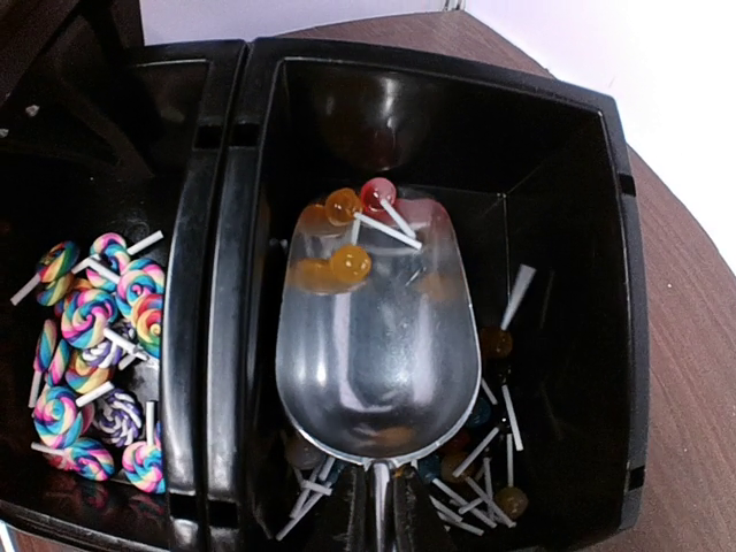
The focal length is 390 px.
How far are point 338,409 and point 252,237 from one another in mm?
52

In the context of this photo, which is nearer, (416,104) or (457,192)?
(416,104)

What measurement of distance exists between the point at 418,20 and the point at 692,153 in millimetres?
411

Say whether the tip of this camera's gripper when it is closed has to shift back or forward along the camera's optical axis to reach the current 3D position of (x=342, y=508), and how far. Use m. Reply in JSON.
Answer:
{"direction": "back", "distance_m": 0.022}

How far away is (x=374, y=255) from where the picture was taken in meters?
0.136

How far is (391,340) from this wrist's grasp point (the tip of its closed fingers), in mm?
44

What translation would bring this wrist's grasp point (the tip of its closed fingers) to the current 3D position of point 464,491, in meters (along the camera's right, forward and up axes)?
(0.036, 0.051, -0.037)

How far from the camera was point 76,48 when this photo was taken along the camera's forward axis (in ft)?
0.219

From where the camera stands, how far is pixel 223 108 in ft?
0.296

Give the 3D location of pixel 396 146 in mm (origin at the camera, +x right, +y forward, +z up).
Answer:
(8, 133, 45)

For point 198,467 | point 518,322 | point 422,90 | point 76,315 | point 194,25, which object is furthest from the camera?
point 194,25

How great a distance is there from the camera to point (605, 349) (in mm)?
112

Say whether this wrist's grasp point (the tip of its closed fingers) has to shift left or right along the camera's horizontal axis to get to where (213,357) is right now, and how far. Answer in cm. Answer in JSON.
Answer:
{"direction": "left", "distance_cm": 3.8}

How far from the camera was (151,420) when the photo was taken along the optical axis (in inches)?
5.24

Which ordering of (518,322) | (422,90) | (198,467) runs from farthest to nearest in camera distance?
(518,322)
(422,90)
(198,467)

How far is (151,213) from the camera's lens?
0.491 feet

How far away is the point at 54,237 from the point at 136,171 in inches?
2.23

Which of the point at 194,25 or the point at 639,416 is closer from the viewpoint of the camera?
the point at 639,416

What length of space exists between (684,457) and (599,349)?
0.783ft

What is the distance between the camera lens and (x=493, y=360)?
16.3cm

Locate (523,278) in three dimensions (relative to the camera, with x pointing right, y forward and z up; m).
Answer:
(0.065, 0.161, -0.002)

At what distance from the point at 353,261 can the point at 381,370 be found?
3.8 centimetres

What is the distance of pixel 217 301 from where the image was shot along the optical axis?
3.36 inches

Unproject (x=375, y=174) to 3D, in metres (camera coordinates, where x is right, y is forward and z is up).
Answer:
(0.001, 0.149, 0.039)

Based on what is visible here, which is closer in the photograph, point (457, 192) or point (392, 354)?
point (392, 354)

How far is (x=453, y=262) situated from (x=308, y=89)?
0.074 meters

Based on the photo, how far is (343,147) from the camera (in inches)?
5.16
